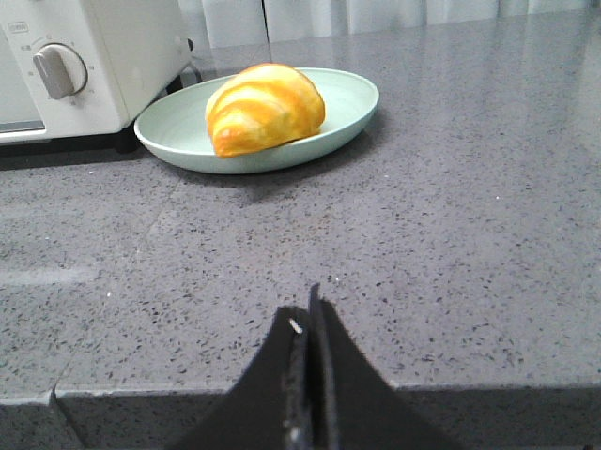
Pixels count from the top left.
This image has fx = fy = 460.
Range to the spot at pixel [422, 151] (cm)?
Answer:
The camera is 33.4 cm from the spot at pixel [422, 151].
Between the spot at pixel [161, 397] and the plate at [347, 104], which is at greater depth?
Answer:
It's the plate at [347, 104].
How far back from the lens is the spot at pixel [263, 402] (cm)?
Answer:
It's about 7.3 cm away.
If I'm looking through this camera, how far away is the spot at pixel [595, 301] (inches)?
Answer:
The spot at pixel [595, 301] sits about 7.7 in away.
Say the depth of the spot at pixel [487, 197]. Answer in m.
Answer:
Roughly 0.272 m from the viewpoint.
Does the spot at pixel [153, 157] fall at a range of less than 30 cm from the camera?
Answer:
no
